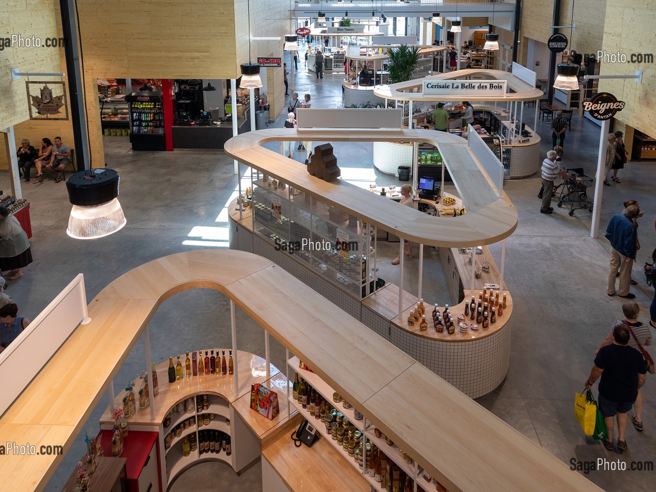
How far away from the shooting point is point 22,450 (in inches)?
160

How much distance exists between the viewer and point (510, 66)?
27030 mm

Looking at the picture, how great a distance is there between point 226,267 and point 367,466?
8.13 feet

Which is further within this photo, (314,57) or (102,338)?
(314,57)

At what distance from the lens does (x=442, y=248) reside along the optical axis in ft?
36.4

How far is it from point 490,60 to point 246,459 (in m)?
29.1

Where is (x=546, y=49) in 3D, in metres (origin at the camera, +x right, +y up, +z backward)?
(9.10, 8.21, -26.54)

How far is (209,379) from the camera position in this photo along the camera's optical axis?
646cm

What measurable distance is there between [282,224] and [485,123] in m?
10.3

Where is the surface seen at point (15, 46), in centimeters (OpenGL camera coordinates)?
(-597, 382, -1194)

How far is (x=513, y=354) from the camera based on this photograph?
329 inches

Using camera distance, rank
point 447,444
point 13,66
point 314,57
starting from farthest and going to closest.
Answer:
point 314,57 > point 13,66 > point 447,444

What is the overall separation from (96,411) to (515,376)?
16.6 feet

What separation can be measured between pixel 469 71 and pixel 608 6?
7.61m

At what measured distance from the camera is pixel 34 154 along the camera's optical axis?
15.9 m

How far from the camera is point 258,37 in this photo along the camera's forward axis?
17076mm

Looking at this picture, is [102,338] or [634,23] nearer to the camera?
[102,338]

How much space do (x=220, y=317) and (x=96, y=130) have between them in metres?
8.87

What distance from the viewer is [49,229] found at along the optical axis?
491 inches

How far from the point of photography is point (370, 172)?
1613 cm

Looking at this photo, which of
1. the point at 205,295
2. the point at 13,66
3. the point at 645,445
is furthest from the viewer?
the point at 13,66

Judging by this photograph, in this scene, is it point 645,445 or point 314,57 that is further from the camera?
point 314,57

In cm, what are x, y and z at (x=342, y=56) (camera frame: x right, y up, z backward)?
(79, 1041, -3465)
